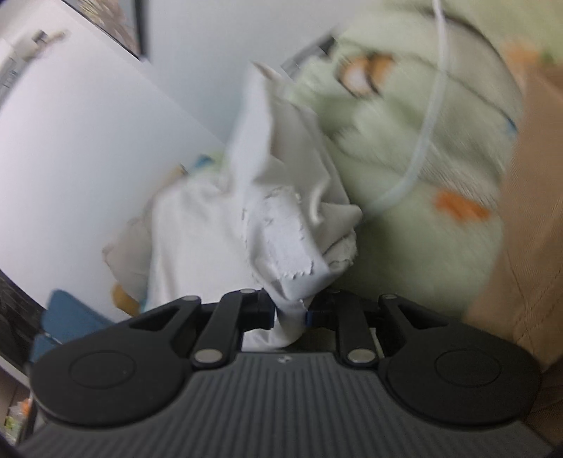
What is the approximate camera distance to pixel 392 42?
15.6 centimetres

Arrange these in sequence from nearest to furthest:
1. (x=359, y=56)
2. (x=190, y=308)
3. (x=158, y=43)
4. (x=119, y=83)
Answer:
(x=190, y=308) → (x=359, y=56) → (x=158, y=43) → (x=119, y=83)

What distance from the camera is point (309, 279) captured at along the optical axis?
9.1 centimetres

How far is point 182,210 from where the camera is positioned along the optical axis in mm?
289

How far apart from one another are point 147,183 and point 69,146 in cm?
55.0

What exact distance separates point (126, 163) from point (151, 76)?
0.489m

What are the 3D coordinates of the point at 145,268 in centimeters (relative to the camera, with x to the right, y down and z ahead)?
(-68.4, 24.0, 113.1)

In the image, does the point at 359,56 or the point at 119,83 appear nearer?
the point at 359,56

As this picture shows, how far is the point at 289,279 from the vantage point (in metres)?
0.093

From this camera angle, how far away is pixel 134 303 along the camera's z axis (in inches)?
46.61

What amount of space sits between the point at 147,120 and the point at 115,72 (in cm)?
38.5

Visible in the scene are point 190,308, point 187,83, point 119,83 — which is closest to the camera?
point 190,308

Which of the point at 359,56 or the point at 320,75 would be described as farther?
the point at 320,75

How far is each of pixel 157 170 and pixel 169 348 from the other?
1443 millimetres

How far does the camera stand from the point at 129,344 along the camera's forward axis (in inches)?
2.10

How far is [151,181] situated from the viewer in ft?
4.235

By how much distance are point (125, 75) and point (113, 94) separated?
12.8 centimetres

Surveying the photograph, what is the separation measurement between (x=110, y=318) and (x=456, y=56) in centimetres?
179.7

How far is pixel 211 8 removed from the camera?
461mm

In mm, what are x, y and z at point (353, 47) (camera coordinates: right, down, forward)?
(66, -170, 213)

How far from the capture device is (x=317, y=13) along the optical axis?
13.84 inches

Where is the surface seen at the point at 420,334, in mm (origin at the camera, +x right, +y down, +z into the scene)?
(37, 32, 61)

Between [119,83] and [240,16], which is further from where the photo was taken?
[119,83]
